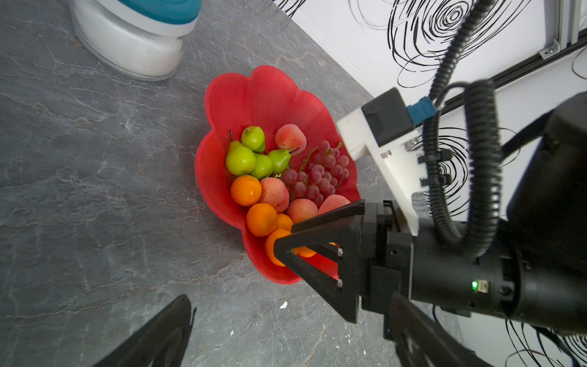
The fruit bowl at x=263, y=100: how do the jaws need to move on all three axes to get there? In m, please. Reply in plain English. -> About 0.033 meters to the left, 0.061 meters up and 0.232 meters forward.
Which direction, left or right, aligns the end effector with the green pear at x=241, y=159? Tell me briefly. -> Looks like left.
Relative to the gripper, is the teal lid on the left? (Y/N) -> Y
What forward advance puts the fingertips level with the green pear at x=241, y=159? In m, please. Tell me briefly. -> 0.137 meters along the approach axis.
How much farther forward along the approach axis is the teal lid than the fingertips? In m, please. Tell me briefly. -> About 0.139 meters along the axis.
Would the jaws have to travel up or down in the wrist-cam image to be aimed directly at the teal lid? Tell me briefly. -> Looks like up.
